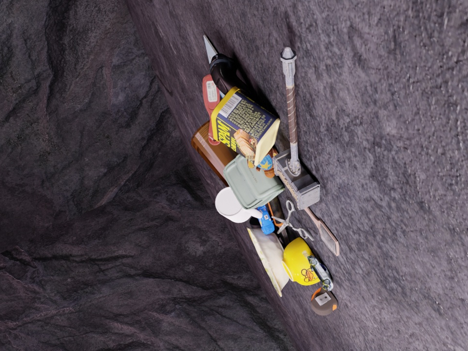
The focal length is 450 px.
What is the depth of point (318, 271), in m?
0.981
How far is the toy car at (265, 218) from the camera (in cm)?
112.3
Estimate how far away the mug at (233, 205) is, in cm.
110.2
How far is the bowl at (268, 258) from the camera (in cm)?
118.9
